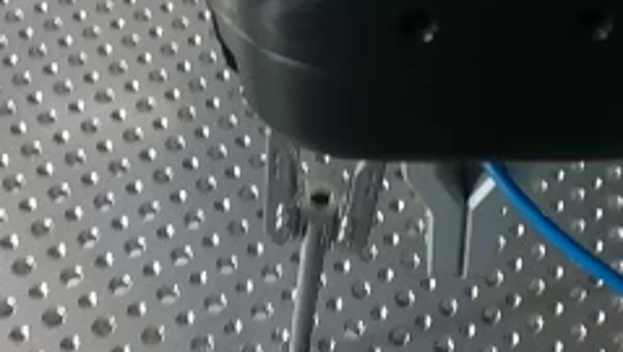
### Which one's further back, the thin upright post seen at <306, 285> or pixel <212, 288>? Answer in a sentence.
Of the pair the thin upright post seen at <306, 285> and pixel <212, 288>, the one farther out is pixel <212, 288>.

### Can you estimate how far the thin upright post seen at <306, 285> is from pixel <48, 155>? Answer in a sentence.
The vector from pixel <48, 155> to the thin upright post seen at <306, 285> has a length of 17.1 centimeters.

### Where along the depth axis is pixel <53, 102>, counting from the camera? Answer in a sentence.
Seen from the camera, pixel <53, 102> lies at a depth of 40.1 centimeters.

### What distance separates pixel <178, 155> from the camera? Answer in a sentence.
In camera coordinates, pixel <178, 155> has a depth of 38.7 centimeters.

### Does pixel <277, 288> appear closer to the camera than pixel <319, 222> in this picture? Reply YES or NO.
NO

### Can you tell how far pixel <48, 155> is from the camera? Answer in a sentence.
The distance between the lens and pixel <48, 155> is 38.2 centimeters.

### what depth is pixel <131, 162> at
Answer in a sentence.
Measured from the camera, pixel <131, 162> is 38.3 centimeters away.

